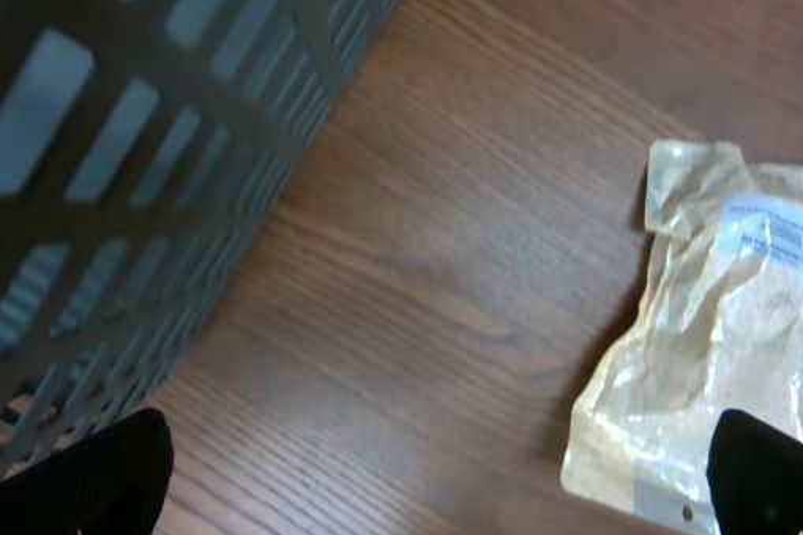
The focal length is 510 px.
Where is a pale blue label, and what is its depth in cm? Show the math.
Pixel: (778, 232)
Opposite edges: (772, 262), (785, 202)
Apparent span = sqrt((785 - 772)^2 + (262 - 202)^2) = 61 px
Real span: about 3.4 cm
Depth = focal length * real span / apparent span = 510 * 3.4 / 61 = 28.4 cm
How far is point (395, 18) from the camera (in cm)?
30.8
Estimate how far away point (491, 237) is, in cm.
31.3
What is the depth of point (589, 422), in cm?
29.3
